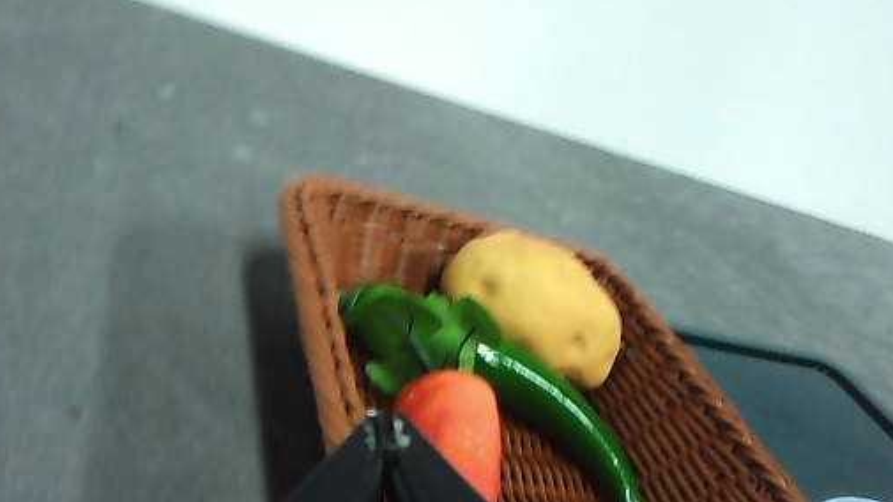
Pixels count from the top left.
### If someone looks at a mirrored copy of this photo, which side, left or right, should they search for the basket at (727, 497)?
left

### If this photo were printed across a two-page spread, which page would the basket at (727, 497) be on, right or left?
right

